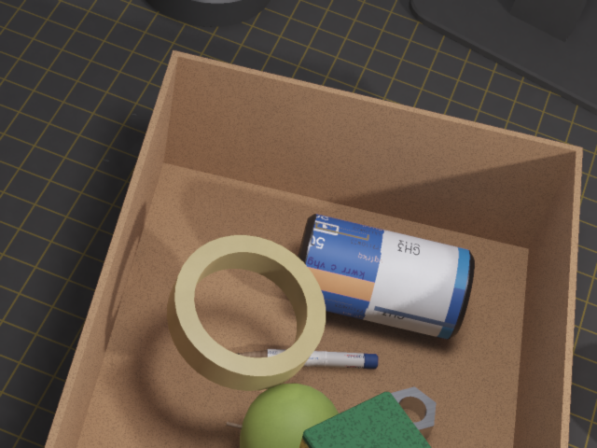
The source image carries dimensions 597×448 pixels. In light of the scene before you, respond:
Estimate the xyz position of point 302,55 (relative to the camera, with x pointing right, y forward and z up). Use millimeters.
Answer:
(4, 1182, 142)

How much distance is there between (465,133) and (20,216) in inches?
13.02

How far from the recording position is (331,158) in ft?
3.43

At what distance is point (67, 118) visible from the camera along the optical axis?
3.599 ft

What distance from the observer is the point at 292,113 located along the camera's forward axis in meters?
1.01

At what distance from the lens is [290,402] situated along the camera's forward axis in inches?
34.87

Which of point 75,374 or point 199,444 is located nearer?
point 75,374

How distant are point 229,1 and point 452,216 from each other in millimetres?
266

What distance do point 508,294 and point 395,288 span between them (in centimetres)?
12.4

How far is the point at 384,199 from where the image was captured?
107.1cm

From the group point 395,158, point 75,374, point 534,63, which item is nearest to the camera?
point 75,374

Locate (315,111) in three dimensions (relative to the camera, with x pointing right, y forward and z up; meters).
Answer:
(0.012, 1.010, 0.081)

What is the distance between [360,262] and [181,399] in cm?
15.5

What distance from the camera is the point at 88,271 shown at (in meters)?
1.01

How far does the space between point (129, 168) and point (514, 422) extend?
0.35 metres

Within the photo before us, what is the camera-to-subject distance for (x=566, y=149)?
3.273ft

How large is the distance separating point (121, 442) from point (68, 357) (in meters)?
0.08

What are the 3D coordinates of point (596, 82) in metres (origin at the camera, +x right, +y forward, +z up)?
(0.257, 1.206, 0.122)

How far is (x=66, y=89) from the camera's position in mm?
1115

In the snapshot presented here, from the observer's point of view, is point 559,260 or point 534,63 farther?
point 534,63

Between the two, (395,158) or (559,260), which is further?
(395,158)

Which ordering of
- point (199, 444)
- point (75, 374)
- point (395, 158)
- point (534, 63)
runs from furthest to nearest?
point (534, 63) > point (395, 158) > point (199, 444) > point (75, 374)

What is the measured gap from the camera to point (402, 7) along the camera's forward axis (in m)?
1.24
